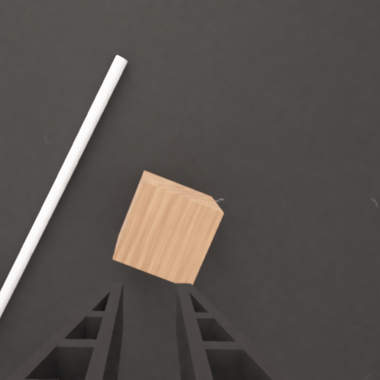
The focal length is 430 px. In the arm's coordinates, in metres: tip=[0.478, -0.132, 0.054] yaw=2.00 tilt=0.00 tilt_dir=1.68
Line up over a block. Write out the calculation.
Block: pixel (168, 230)
Where the gripper would land: (149, 263)
Error right in the picture ≈ 0.008 m
Error up in the picture ≈ 0.014 m
Picture right, in the arm's axes = (cos(yaw), sin(yaw)) = (cos(2.00), sin(2.00)) = (-0.416, 0.909)
Picture up, in the arm's axes = (-sin(yaw), cos(yaw)) = (-0.909, -0.416)
Move = error right × picture right + error up × picture up = 0.008 × (-0.416, 0.909) + 0.014 × (-0.909, -0.416) = (-0.016, 0.001) m
Target = tip + move = (0.478, -0.132) + (-0.016, 0.001) = (0.462, -0.131) m
Length of the move = √((-0.016)² + 0.001²) = 0.016 m
Lined up before the move (within 0.02 m)? 0.016 < 0.02, so yes
